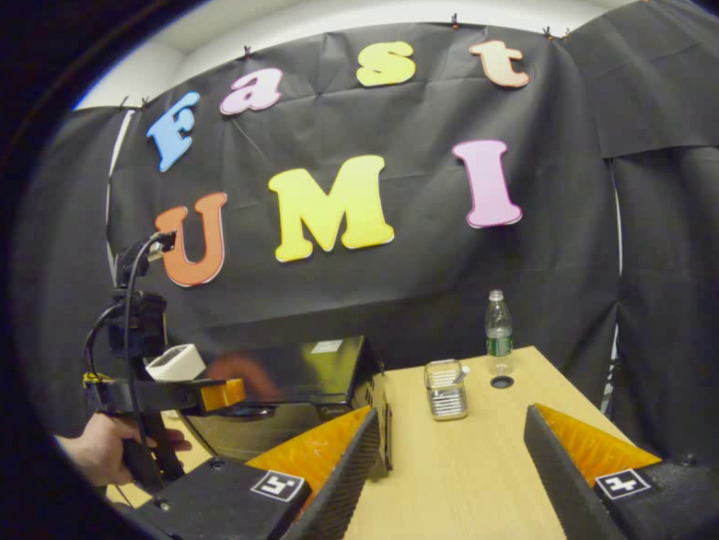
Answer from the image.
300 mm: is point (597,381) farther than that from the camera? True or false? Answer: True.
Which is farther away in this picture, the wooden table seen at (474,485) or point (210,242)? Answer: Probably point (210,242).
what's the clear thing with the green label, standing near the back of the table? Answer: a plastic bottle
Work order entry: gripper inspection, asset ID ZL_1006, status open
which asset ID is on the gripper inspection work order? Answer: The asset ID is ZL_1006.
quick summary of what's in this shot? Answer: Gripper jaws reach over a light wood table with a black box-shaped appliance, a small metal container and a bottle, while a hand holds another gripper device on the left and colorful letters spelling "Fast UMI" hang on a black curtain behind.
